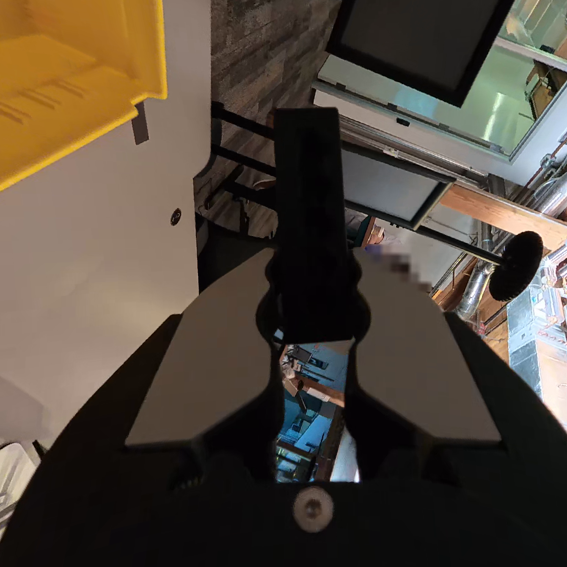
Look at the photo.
Weighing the yellow bin at (22,41) against point (132,431) for camera distance, the nearer is point (132,431).
The switch at (306,191) has a depth from the camera of 12 cm.
In camera coordinates, point (391,107) has a depth of 371 cm.
Relative to the camera, point (330,283) sits at a depth of 12 cm.
